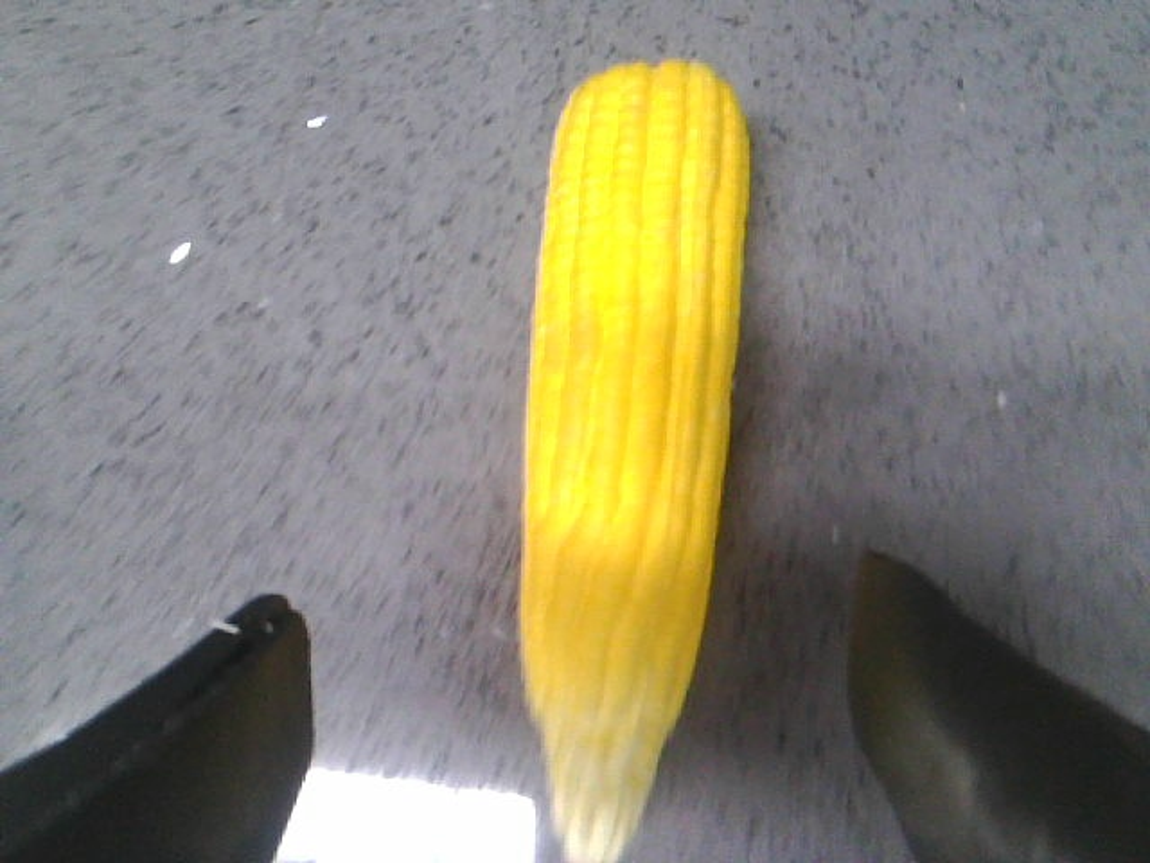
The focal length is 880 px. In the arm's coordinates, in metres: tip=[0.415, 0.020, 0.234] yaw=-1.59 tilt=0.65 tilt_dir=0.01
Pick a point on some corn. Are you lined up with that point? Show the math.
Corn: pixel (640, 259)
Going straight down, the gripper lands at: (599, 661)
Error right in the image ≈ 0.012 m
Error up in the image ≈ 0.090 m
Image right, in the arm's axes = (cos(yaw), sin(yaw)) = (cos(-1.59), sin(-1.59)) = (-0.019, -1.000)
Image up, in the arm's axes = (-sin(yaw), cos(yaw)) = (1.000, -0.019)
Move = error right × image right + error up × image up = 0.012 × (-0.019, -1.000) + 0.090 × (1.000, -0.019) = (0.090, -0.014) m
Target = tip + move = (0.415, 0.020) + (0.090, -0.014) = (0.505, 0.006) m
Length of the move = √(0.090² + (-0.014)²) = 0.091 m
Lined up (within 0.02 m)? 0.091 ≥ 0.02, so no
